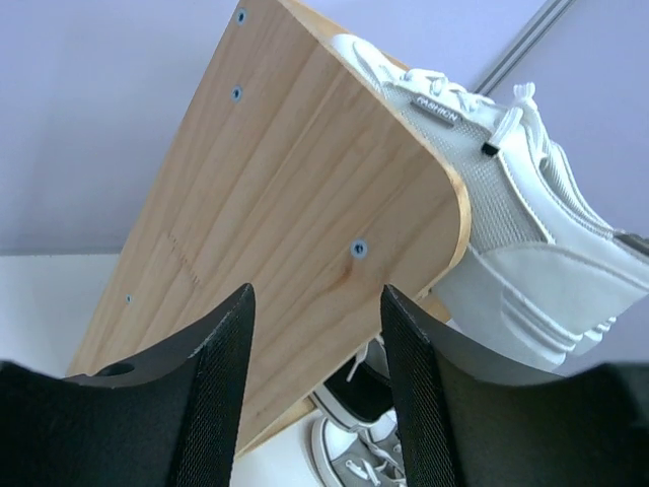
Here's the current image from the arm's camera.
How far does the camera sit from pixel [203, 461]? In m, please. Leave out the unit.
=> 0.084
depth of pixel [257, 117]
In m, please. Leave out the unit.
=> 0.239
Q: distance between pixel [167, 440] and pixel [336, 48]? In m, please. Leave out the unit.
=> 0.231
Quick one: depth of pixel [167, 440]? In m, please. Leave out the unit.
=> 0.065
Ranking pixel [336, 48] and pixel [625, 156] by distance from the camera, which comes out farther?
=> pixel [625, 156]
